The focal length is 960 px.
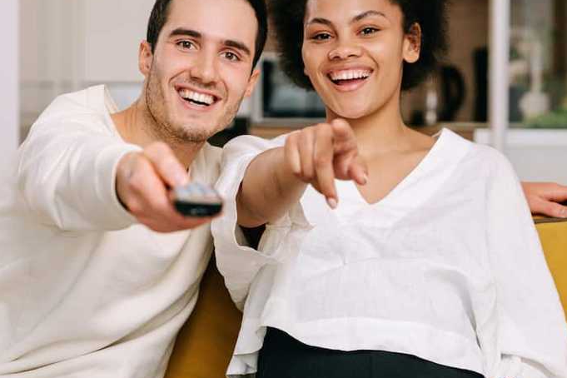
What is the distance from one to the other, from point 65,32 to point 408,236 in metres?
2.51

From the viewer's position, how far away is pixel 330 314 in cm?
133

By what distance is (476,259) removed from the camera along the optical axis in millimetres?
1393

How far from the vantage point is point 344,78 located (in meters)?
1.54

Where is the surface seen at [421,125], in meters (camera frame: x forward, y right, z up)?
(5.00, 0.72, 0.33)

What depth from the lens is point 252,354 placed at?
141cm

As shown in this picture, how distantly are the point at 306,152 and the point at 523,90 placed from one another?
2.67m

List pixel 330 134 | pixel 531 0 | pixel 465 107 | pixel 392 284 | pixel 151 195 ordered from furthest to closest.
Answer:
pixel 465 107, pixel 531 0, pixel 392 284, pixel 330 134, pixel 151 195

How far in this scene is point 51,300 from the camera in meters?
1.32

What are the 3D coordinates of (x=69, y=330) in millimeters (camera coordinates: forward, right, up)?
(1306, -295, -194)

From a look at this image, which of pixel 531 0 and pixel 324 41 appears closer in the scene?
pixel 324 41

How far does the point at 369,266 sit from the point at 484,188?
237 millimetres

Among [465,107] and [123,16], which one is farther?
[465,107]

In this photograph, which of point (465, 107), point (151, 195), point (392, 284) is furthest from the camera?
point (465, 107)

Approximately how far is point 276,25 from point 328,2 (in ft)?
0.81

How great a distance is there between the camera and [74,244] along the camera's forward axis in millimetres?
1321

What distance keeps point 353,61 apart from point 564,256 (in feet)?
1.49

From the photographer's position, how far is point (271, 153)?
4.05 ft

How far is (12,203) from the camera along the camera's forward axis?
1.37 m

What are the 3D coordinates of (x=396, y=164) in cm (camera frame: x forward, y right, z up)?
(152, 18, 4)

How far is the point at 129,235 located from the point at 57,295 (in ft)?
0.42

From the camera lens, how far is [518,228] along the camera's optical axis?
1.41 metres

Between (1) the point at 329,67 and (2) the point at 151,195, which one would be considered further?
(1) the point at 329,67
